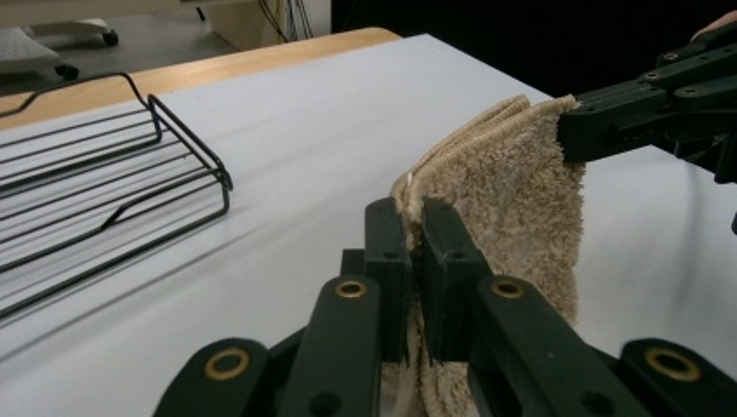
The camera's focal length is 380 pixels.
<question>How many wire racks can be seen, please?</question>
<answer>One wire rack</answer>
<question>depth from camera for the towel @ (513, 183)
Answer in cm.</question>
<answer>14.8 cm</answer>
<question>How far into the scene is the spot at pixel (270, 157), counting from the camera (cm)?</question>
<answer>32.8 cm</answer>
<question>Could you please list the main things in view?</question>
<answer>Cloth, wire rack, robot grippers, table</answer>
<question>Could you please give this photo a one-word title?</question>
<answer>Teamwork</answer>
